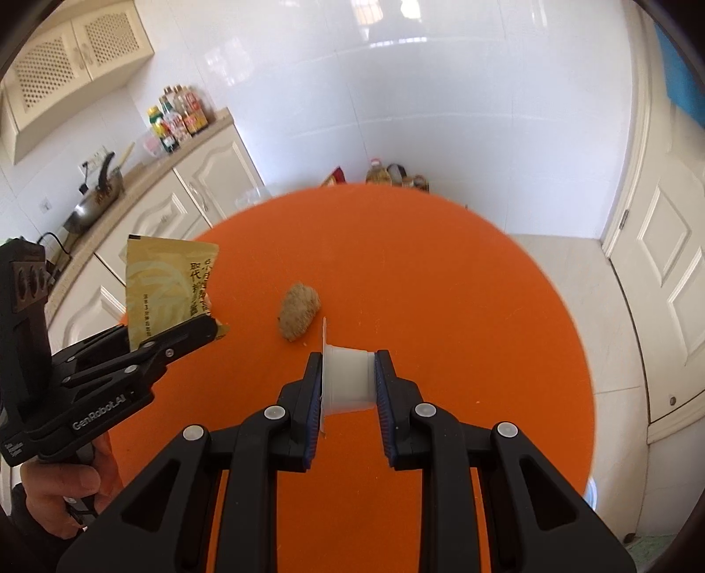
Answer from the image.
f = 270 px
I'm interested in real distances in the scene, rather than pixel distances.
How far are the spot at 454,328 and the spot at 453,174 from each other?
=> 103.9 centimetres
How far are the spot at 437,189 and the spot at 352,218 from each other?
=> 94.4 centimetres
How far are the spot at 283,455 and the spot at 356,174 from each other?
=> 120.0 centimetres
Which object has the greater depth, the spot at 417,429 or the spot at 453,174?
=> the spot at 453,174
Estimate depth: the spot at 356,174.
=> 112.5 centimetres
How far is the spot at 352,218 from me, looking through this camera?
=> 30.7 centimetres
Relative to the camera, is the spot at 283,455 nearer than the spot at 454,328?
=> yes
